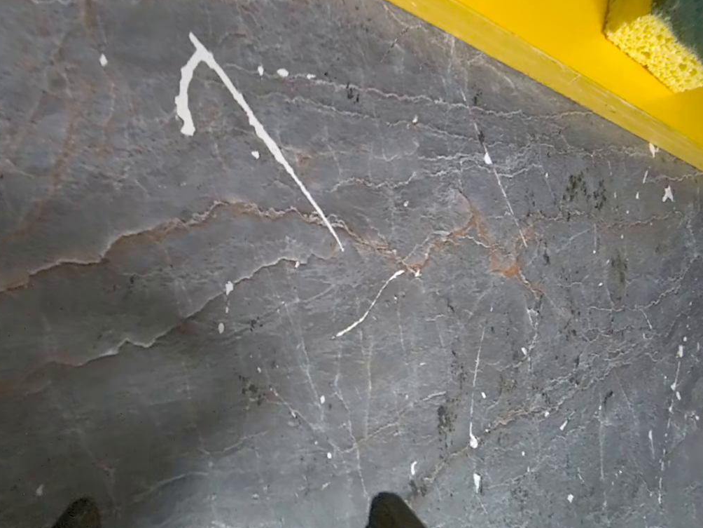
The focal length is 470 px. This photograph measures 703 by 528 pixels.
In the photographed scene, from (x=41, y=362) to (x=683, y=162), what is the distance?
0.32 m

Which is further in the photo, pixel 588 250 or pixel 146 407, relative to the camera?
pixel 588 250

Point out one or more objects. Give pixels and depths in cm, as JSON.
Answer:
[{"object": "floor", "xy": [2, 227], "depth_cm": 8.5}]

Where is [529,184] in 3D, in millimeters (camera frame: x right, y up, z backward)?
(66, 29, -207)

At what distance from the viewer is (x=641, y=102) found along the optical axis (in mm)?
245

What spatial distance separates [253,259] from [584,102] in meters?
0.18

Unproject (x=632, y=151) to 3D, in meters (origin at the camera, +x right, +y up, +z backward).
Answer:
(0.127, 0.050, -0.263)

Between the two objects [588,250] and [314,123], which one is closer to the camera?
[314,123]

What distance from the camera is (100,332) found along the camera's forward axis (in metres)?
0.10

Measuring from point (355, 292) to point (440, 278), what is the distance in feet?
0.12

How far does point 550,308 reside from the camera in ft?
0.69

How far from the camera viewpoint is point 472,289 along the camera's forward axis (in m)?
0.18

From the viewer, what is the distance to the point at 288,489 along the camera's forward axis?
0.414 feet

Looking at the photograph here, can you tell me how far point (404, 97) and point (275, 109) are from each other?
0.05 metres

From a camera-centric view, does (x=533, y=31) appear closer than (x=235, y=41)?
No

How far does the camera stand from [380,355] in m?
0.15

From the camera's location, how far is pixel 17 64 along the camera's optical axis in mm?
89

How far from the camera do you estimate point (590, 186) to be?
9.30 inches
